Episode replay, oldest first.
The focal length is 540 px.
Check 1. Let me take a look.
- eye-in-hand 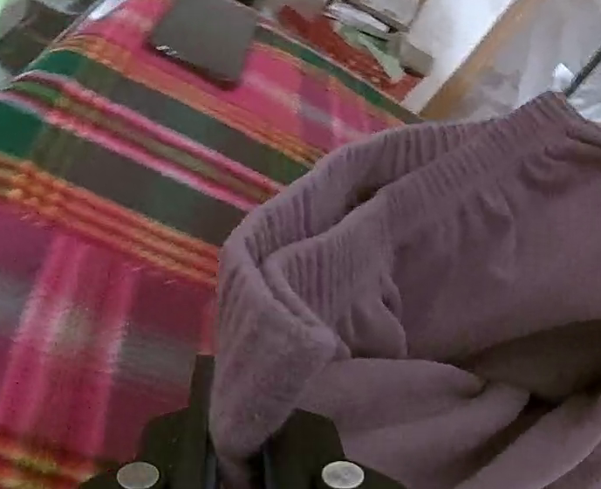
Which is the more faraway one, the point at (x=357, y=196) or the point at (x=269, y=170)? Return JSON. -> {"result": "point at (x=269, y=170)"}
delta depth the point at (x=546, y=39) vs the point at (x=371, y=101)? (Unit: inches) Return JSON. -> {"result_in": 40.5}
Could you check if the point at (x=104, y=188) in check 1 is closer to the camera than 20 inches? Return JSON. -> {"result": true}
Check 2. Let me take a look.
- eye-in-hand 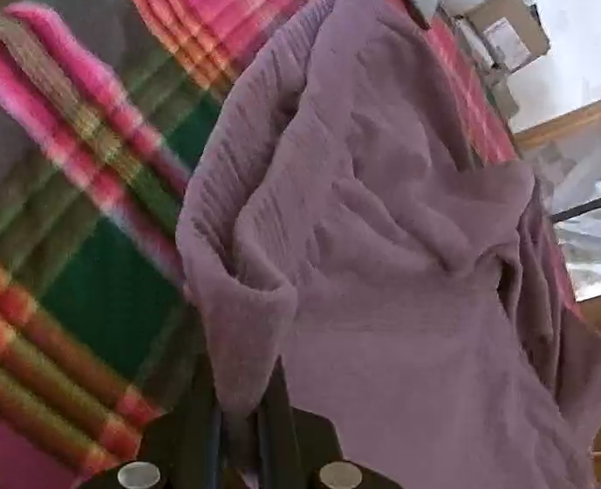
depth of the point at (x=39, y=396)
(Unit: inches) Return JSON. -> {"result_in": 4.8}
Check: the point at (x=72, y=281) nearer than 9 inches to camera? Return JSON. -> {"result": true}
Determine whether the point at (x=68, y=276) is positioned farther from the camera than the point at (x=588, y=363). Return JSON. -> {"result": false}
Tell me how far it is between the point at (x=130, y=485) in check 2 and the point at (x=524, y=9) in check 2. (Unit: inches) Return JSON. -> {"result_in": 58.2}
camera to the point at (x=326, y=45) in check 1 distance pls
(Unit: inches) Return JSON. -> {"result_in": 46.1}
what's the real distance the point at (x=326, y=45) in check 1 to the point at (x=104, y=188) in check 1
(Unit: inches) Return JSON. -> {"result_in": 40.2}
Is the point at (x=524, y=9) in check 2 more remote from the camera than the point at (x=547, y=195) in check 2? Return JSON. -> {"result": false}
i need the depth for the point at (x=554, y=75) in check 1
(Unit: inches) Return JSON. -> {"result_in": 64.8}
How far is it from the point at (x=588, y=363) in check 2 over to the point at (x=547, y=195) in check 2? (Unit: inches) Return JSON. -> {"result_in": 65.0}
